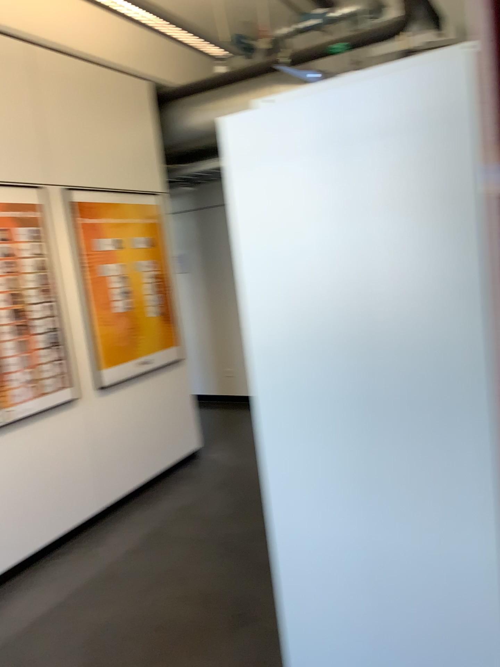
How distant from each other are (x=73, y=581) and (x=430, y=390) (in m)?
2.55

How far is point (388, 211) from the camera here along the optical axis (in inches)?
41.7

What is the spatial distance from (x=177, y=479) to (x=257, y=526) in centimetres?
98

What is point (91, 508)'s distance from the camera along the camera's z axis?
11.5 feet

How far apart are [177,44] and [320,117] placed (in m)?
3.61

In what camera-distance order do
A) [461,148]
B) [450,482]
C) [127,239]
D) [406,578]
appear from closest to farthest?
[461,148], [450,482], [406,578], [127,239]

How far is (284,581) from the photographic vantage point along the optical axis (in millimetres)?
1328

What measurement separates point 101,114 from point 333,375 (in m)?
3.13

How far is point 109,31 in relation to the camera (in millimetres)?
3639

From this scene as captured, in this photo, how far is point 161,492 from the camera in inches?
153

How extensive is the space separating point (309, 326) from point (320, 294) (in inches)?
2.8

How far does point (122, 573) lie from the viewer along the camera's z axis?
9.63ft

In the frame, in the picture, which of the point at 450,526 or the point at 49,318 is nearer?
the point at 450,526

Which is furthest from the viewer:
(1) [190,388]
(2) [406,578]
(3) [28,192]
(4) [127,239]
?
(1) [190,388]

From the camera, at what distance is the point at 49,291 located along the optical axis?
3221 millimetres

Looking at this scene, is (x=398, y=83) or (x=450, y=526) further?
(x=450, y=526)

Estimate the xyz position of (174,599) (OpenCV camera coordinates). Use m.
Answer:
(-0.36, 1.30, 2.66)

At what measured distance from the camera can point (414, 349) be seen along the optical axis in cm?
108

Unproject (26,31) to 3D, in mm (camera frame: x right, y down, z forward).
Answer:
(-1261, -1668, 3145)

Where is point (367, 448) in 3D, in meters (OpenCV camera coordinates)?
(0.25, 0.25, 1.16)

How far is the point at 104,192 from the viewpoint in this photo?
12.0 feet

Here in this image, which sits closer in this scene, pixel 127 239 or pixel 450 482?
pixel 450 482

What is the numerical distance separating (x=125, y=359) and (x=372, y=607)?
2.81 meters
